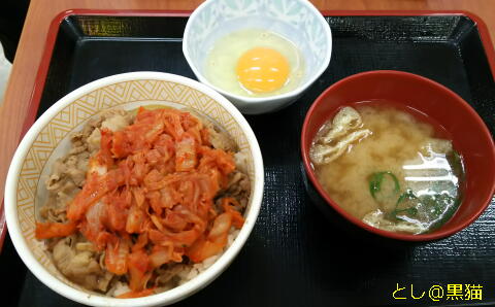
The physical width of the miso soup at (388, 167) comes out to 10 centimeters.
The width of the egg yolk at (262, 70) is 4 centimeters.
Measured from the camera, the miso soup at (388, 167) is 34 centimeters away.
